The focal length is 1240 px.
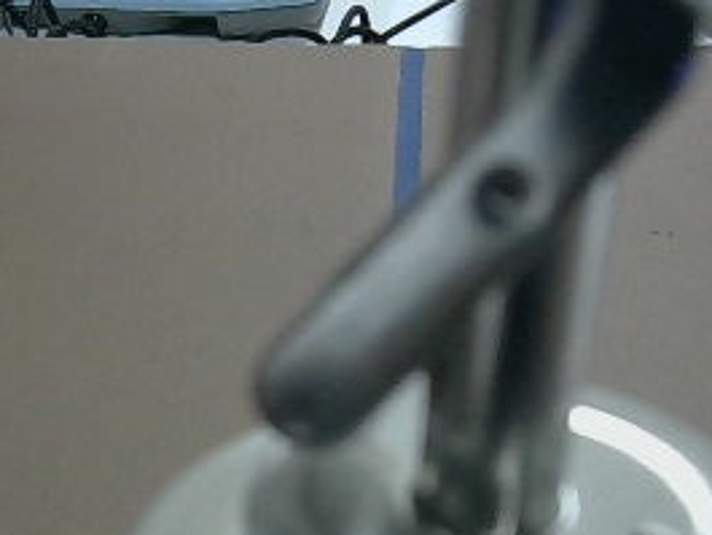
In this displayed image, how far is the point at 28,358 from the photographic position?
37.6 centimetres

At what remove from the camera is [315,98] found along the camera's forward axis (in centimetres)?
53.3

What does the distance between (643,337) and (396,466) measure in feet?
0.815

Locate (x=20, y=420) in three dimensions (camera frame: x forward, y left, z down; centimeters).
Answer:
(35.1, 9.6, 4.4)

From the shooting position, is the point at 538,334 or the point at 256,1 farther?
the point at 256,1

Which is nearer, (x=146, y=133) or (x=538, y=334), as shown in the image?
(x=538, y=334)

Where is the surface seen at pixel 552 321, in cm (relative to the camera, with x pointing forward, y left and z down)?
(13.9, -2.2, 0.6)

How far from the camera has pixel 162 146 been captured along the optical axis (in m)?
0.493

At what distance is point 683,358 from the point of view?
38.0cm

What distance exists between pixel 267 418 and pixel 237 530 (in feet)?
0.093

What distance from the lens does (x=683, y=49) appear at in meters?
0.125

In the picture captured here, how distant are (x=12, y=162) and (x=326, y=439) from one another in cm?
37.7

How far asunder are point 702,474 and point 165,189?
1.092 feet

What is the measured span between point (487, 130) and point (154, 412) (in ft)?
0.791

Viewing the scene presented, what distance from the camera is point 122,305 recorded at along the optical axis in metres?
0.401

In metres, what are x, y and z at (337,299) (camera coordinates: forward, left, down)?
(0.133, 0.002, 0.003)

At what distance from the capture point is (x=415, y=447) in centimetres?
15.7

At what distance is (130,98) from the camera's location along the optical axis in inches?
20.89

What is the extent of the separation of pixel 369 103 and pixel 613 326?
0.178m

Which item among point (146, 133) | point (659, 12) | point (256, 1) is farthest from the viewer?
point (256, 1)

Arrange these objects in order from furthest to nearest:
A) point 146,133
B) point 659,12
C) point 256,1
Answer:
point 256,1 > point 146,133 > point 659,12

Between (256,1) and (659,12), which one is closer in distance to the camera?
(659,12)

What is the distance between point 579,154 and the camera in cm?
12.9
